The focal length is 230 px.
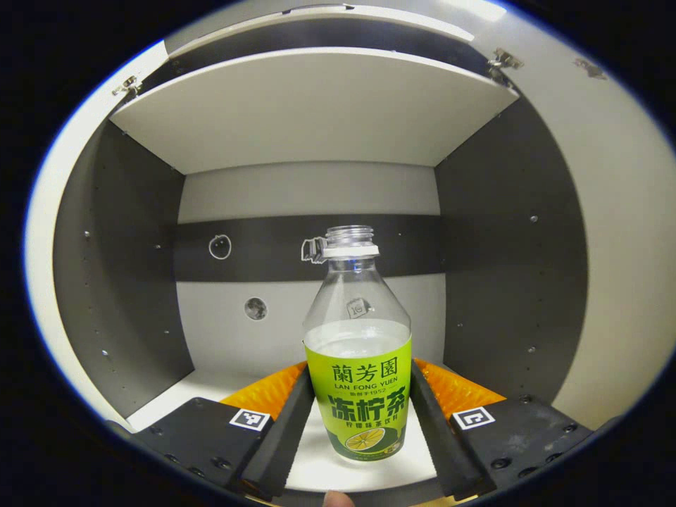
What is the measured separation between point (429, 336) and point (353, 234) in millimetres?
339

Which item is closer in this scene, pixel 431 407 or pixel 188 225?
pixel 431 407

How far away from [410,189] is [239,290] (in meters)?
0.360

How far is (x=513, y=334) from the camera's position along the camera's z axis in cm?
18.9

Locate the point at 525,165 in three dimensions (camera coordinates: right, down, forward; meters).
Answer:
(0.203, -0.114, 0.165)

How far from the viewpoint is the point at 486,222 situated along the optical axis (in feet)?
0.834

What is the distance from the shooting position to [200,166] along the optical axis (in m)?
0.335

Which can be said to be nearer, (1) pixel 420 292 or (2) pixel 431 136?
(2) pixel 431 136

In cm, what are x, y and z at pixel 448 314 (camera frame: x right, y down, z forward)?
(19.6, 12.5, 35.5)

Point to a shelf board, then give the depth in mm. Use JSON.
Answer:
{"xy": [312, 105], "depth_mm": 218}

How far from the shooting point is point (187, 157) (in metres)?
0.290

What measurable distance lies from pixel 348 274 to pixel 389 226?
0.275 m

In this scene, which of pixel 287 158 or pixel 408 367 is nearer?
pixel 408 367

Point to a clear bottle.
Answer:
(358, 352)

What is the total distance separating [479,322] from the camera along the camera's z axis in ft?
0.864

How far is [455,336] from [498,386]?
5.44 inches

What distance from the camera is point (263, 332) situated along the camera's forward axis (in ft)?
1.121

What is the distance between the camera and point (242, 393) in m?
0.090

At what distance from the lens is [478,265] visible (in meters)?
0.274
